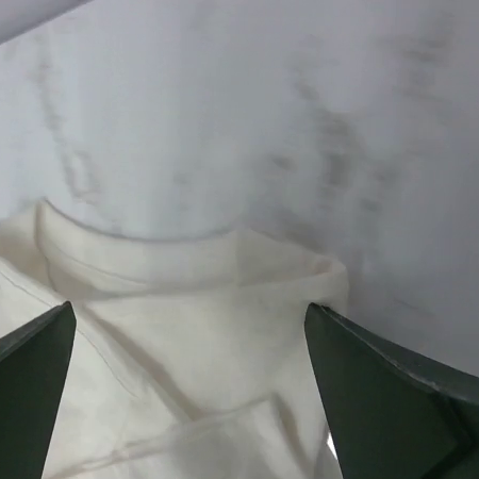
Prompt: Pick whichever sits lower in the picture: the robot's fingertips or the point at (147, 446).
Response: the point at (147, 446)

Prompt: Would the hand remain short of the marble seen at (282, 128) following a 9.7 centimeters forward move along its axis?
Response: no

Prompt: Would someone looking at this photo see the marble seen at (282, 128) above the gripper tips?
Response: yes

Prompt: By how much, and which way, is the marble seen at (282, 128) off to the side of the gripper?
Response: right: 3 centimeters

